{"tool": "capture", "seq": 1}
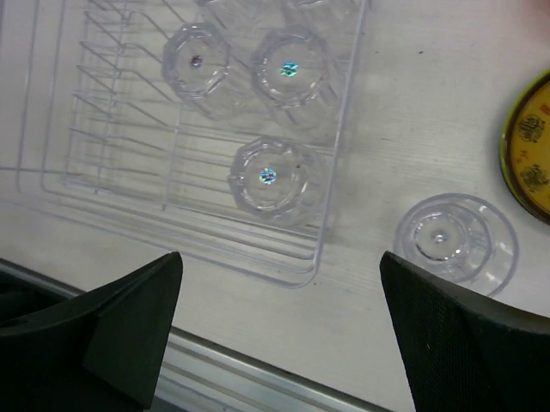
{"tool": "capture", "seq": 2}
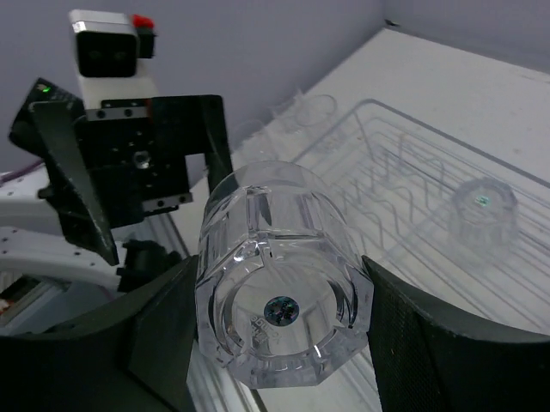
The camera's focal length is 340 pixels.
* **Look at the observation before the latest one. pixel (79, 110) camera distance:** 47 centimetres
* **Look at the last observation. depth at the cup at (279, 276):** 11 centimetres
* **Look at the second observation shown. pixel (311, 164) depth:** 69 centimetres
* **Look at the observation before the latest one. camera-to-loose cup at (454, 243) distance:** 32 centimetres
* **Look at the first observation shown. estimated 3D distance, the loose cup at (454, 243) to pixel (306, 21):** 24 centimetres
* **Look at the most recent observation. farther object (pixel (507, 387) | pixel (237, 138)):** pixel (237, 138)
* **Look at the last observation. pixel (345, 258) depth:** 12 centimetres
